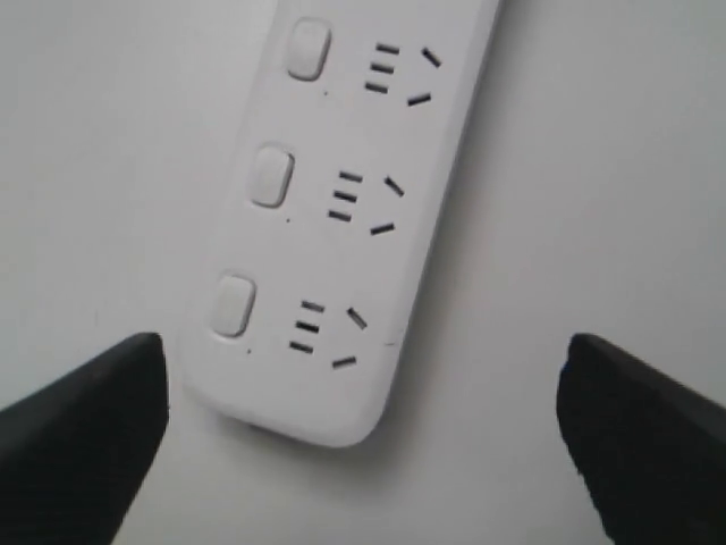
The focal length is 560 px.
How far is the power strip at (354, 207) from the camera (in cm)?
17.9
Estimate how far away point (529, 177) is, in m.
0.196
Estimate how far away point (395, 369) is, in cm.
16.5
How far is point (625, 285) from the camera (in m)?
0.189
